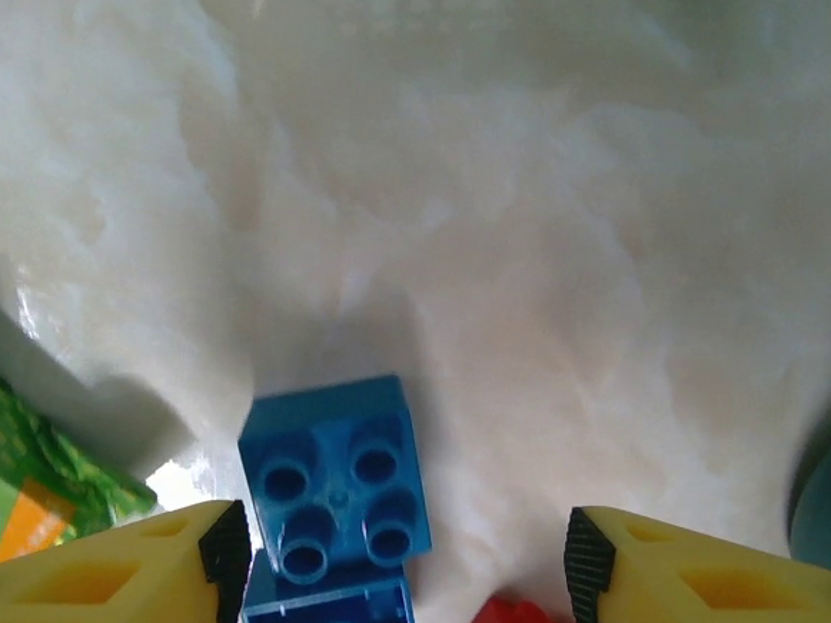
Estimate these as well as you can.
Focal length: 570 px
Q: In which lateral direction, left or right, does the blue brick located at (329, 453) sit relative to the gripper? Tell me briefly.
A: The blue brick located at (329, 453) is positioned to the gripper's left.
